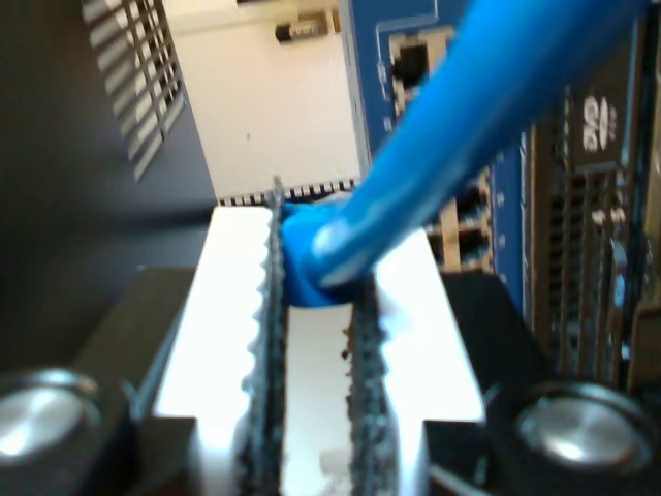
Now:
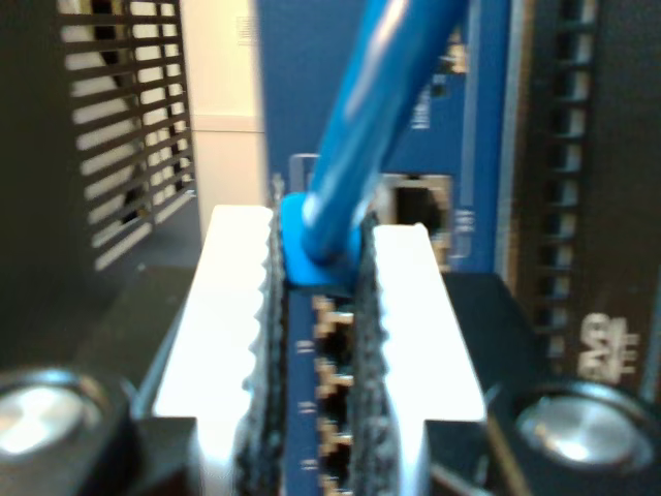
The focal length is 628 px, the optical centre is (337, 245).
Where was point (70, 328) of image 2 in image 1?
[130, 235]
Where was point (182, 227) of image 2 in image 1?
[184, 135]
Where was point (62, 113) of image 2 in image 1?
[78, 45]
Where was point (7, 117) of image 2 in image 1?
[44, 58]
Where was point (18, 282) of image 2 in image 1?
[87, 201]
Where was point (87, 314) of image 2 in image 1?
[138, 222]
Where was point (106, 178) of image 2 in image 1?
[122, 99]
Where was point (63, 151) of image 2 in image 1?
[87, 80]
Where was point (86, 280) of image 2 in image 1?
[130, 193]
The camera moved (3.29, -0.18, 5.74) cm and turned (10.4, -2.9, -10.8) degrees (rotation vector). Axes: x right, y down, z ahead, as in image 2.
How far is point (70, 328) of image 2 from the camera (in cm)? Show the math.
Match in image 1: (130, 235)
Lens distortion: small
Without the rotation = (130, 235) rotated by (-10.4, 2.9, 10.8) degrees = (158, 313)
Parallax in x = 158 − 70 = 88 px
Pixels from centre = 158 − 337 = -179 px
Depth = (focal length × move right − pixels from centre × move ahead) ÷ parallax = (628 × 3.29 − (-179) × 5.74) ÷ 88 = (2066.12 − (-1027.46)) ÷ 88 = 3093.58 ÷ 88 = 35.2 cm
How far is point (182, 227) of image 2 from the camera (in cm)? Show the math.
Match in image 1: (184, 135)
Lens distortion: small
Without the rotation = (184, 135) rotated by (-10.4, 2.9, 10.8) degrees = (232, 227)
Parallax in x = 232 − 182 = 50 px
Pixels from centre = 232 − 337 = -105 px
Depth = (focal length × move right − pixels from centre × move ahead) ÷ parallax = (628 × 3.29 − (-105) × 5.74) ÷ 50 = (2066.12 − (-602.7)) ÷ 50 = 2668.82 ÷ 50 = 53.4 cm
